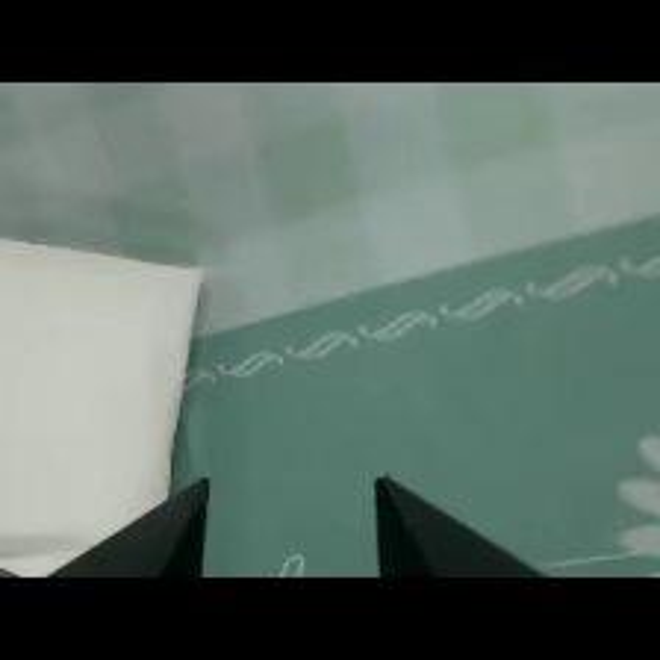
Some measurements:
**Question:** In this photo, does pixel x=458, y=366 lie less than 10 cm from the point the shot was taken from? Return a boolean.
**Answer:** False

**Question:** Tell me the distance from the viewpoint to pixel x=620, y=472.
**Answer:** About 27.3 cm.

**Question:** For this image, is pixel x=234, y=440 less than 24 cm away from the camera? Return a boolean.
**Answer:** False

